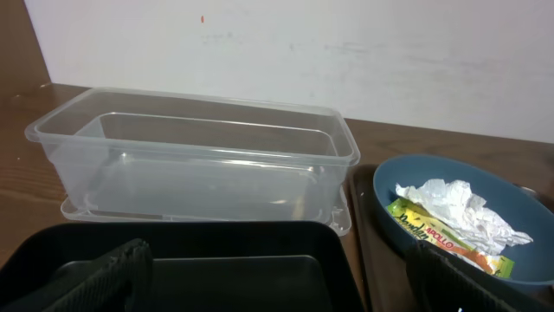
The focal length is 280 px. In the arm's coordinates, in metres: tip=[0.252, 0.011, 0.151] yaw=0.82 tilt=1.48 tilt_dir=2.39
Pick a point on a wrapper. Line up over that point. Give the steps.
Wrapper: pixel (441, 236)
Spot straight below the gripper: below the picture
Offset right in the picture ≈ 0.197 m
Offset up in the picture ≈ 0.157 m
Picture right, in the arm's axes = (cos(yaw), sin(yaw)) = (cos(0.82), sin(0.82)) = (0.682, 0.731)
Picture up, in the arm's axes = (-sin(yaw), cos(yaw)) = (-0.731, 0.682)
Move = offset right × picture right + offset up × picture up = 0.197 × (0.682, 0.731) + 0.157 × (-0.731, 0.682) = (0.020, 0.251) m
New position = tip + move = (0.252, 0.011) + (0.020, 0.251) = (0.272, 0.262) m
Length of the move = √(0.020² + 0.251²) = 0.252 m
Lined up before moving (within 0.02 m)? 0.252 ≥ 0.02, so no
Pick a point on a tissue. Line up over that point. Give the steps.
Tissue: pixel (454, 208)
Spot straight below the gripper: below the picture
Offset right in the picture ≈ 0.227 m
Offset up in the picture ≈ 0.194 m
Picture right, in the arm's axes = (cos(yaw), sin(yaw)) = (cos(0.82), sin(0.82)) = (0.682, 0.731)
Picture up, in the arm's axes = (-sin(yaw), cos(yaw)) = (-0.731, 0.682)
Move = offset right × picture right + offset up × picture up = 0.227 × (0.682, 0.731) + 0.194 × (-0.731, 0.682) = (0.013, 0.298) m
New position = tip + move = (0.252, 0.011) + (0.013, 0.298) = (0.265, 0.309) m
Length of the move = √(0.013² + 0.298²) = 0.298 m
Lined up before moving (within 0.02 m)? 0.298 ≥ 0.02, so no
